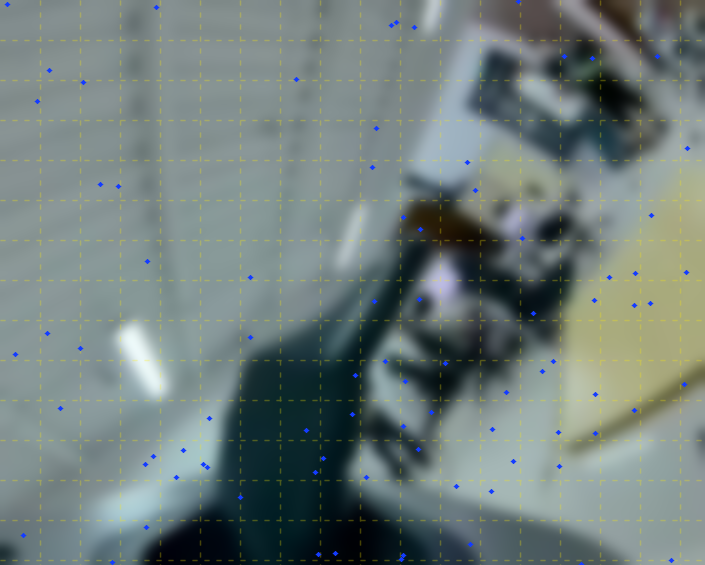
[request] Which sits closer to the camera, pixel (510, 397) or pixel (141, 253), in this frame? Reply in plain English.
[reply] Pretty sure it's pixel (141, 253).
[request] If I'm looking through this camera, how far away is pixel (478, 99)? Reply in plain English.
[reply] It's roughly 7.41m from the lens.
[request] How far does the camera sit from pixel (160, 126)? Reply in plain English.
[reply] Depth: 1.27m.
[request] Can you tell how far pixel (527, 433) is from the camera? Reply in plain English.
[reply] Looks like 1.76m.
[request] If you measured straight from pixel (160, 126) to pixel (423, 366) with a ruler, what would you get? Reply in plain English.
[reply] 3.78m
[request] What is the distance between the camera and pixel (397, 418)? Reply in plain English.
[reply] Its depth is about 3.61m.
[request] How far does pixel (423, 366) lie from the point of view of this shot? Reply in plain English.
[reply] Its depth is about 3.81m.
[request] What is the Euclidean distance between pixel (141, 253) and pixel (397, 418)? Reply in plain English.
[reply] The distance is about 3.51m.
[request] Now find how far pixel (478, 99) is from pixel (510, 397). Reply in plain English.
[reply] About 8.09m.
